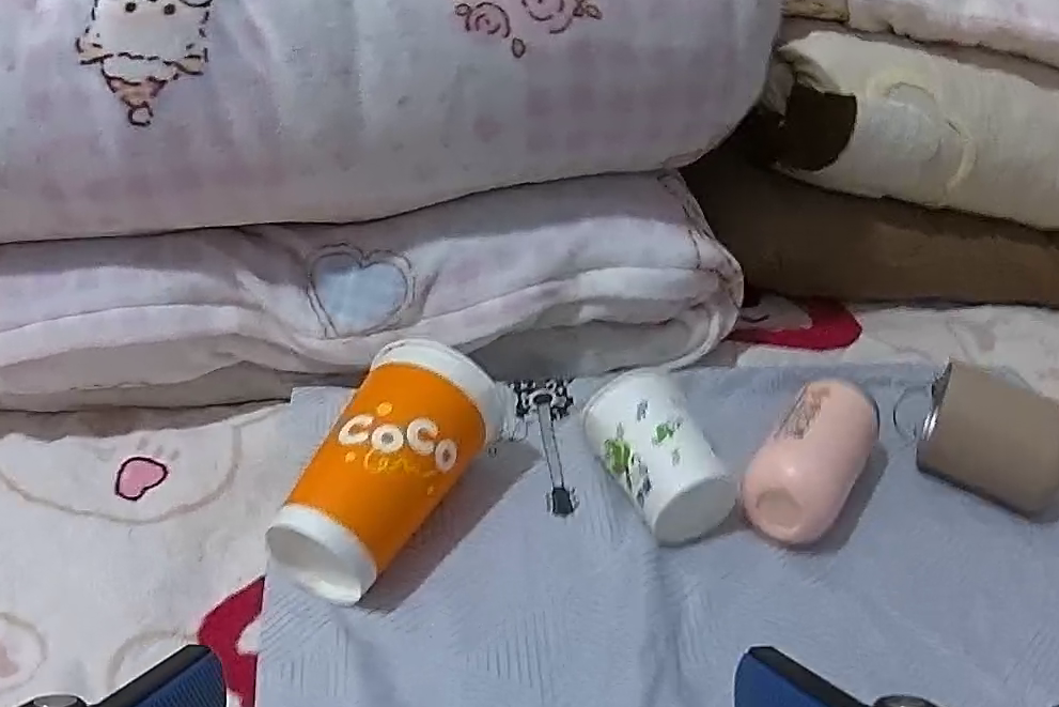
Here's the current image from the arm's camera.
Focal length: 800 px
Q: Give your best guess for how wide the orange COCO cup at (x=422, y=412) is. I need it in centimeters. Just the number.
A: 6.6
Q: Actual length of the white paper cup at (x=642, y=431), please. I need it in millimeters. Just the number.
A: 96
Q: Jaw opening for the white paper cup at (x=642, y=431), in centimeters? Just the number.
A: 5.1
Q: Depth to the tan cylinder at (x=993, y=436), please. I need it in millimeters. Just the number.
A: 418
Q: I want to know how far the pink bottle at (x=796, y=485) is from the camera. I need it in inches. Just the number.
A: 15.6
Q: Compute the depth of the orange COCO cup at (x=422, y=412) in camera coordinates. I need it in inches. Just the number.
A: 16.0
